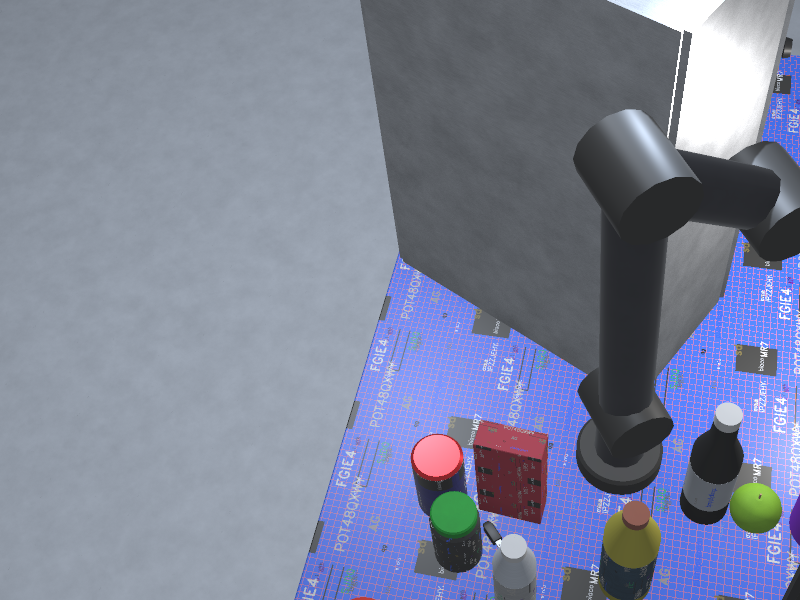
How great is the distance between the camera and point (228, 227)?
276.5 cm

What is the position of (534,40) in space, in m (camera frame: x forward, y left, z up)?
(1.139, -0.140, 0.270)

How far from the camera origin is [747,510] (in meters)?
1.35

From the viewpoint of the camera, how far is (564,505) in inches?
56.59

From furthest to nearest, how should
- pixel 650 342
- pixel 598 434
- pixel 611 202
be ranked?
1. pixel 598 434
2. pixel 650 342
3. pixel 611 202

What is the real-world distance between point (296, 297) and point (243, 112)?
0.67 meters

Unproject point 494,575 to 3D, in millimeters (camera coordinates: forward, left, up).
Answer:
(1288, -111, -325)

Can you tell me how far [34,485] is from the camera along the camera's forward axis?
2.38 m

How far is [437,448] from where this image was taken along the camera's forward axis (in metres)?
1.37

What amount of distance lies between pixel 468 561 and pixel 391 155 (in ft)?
1.81

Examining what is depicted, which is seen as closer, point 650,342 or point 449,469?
point 650,342

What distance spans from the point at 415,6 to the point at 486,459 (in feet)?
1.77

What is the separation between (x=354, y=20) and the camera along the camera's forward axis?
3.19 metres

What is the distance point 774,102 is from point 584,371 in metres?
0.63

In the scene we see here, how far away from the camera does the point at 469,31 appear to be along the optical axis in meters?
1.20

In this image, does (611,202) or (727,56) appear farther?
(727,56)

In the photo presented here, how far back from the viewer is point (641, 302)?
44.13 inches
